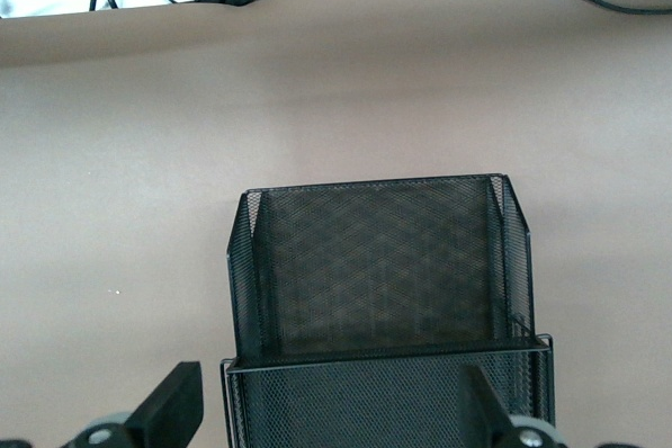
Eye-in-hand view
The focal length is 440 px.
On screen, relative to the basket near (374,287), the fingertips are lower.
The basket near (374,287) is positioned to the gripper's right.
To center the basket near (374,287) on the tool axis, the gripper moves 26mm to the right and 52mm down.
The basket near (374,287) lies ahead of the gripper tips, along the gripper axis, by 304mm.
